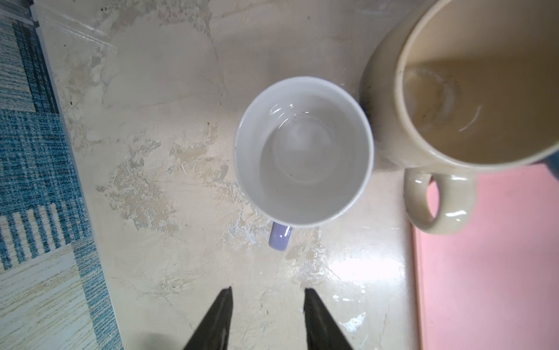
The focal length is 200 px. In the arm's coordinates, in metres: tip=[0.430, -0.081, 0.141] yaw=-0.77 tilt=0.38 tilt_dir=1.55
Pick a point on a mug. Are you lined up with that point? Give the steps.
Mug: pixel (303, 152)
Where the gripper would land: (285, 228)
Error right in the image ≈ 0.006 m
Error up in the image ≈ 0.044 m
Image right, in the arm's axes = (cos(yaw), sin(yaw)) = (cos(-0.77), sin(-0.77)) = (0.718, -0.696)
Image up, in the arm's axes = (-sin(yaw), cos(yaw)) = (0.696, 0.718)
Move = error right * image right + error up * image up = 0.006 * (0.718, -0.696) + 0.044 * (0.696, 0.718) = (0.035, 0.027) m
Goal = tip + move = (0.430, -0.081) + (0.035, 0.027) = (0.465, -0.054) m
Distance to move = sqrt(0.035^2 + 0.027^2) = 0.044 m
Lined up (within 0.02 m)? 0.044 >= 0.02, so no
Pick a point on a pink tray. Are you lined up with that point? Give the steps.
Pink tray: pixel (488, 271)
Where the gripper would land: (285, 228)
Error right in the image ≈ 0.173 m
Error up in the image ≈ -0.051 m
Image right, in the arm's axes = (cos(yaw), sin(yaw)) = (cos(-0.77), sin(-0.77)) = (0.718, -0.696)
Image up, in the arm's axes = (-sin(yaw), cos(yaw)) = (0.696, 0.718)
Move = error right * image right + error up * image up = 0.173 * (0.718, -0.696) + (-0.051) * (0.696, 0.718) = (0.089, -0.157) m
Goal = tip + move = (0.430, -0.081) + (0.089, -0.157) = (0.519, -0.238) m
Distance to move = sqrt(0.089^2 + (-0.157)^2) = 0.180 m
Lined up (within 0.02 m)? 0.180 >= 0.02, so no
